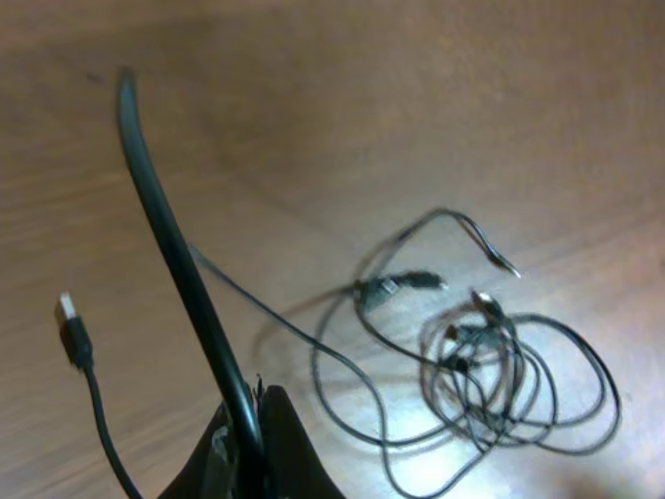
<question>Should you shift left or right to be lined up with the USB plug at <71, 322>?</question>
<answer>left</answer>
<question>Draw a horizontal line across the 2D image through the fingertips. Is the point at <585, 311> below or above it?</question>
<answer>above</answer>
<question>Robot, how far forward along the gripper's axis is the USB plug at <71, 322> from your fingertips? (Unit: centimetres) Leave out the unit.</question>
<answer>15.6</answer>
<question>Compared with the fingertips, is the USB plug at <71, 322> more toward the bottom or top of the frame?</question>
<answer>top</answer>
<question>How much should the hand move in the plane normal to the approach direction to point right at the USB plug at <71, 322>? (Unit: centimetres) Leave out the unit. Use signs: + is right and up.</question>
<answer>-11.9, -8.8</answer>
